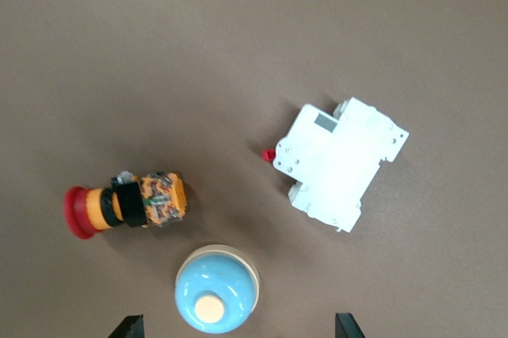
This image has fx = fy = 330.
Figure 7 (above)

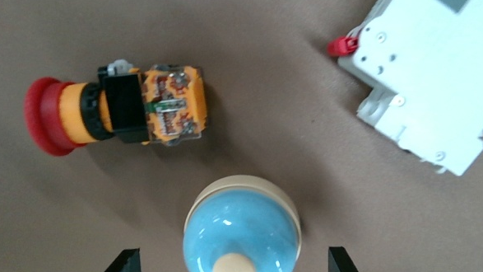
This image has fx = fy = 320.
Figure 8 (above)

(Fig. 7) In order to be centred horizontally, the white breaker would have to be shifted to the left.
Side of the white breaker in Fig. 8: right.
